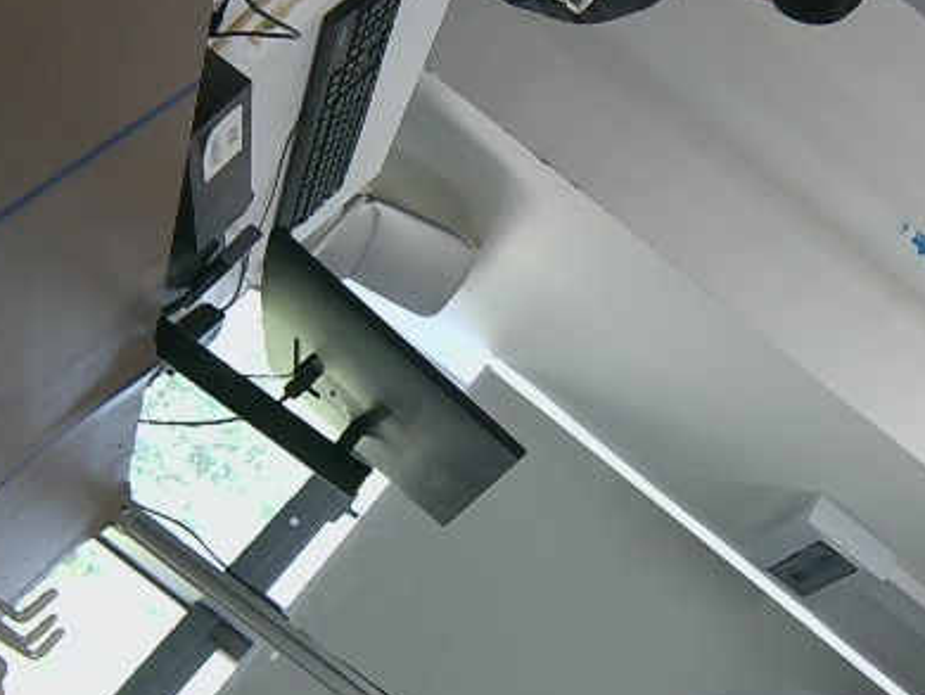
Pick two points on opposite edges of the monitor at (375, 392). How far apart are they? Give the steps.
True size ≈ 31.3 cm
Endpoints: (261, 291), (484, 490)
Size in the image = √((484 - 261)² + (490 - 291)²) = 299 px
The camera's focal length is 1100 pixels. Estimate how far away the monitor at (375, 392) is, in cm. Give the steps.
Depth = focal length × true size / size in the image = 1100 × 31.3 / 299 = 115.2 cm
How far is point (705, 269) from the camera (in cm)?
242.1
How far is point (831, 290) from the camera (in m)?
2.508
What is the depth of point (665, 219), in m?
2.438
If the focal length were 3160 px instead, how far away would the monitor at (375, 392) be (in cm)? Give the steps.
Depth = focal length × true size / size in the image = 3160 × 31.3 / 299 = 330.8 cm
